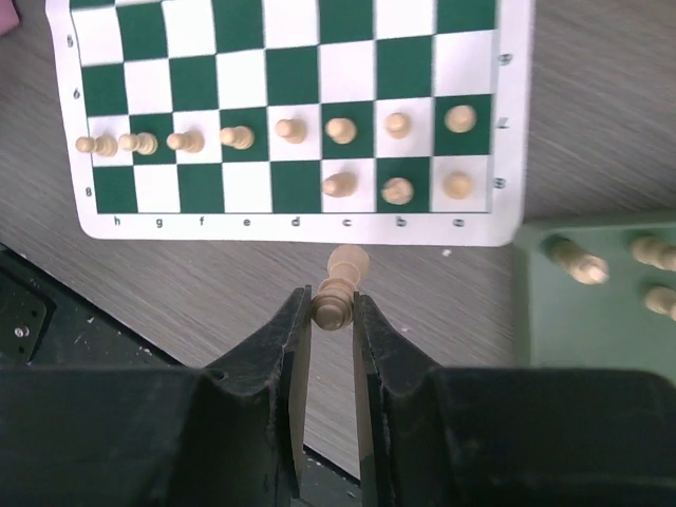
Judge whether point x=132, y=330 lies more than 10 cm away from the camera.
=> Yes
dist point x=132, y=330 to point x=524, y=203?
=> About 32.0 cm
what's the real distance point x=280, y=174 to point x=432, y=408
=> About 26.8 cm
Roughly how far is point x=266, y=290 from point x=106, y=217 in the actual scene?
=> About 14.3 cm
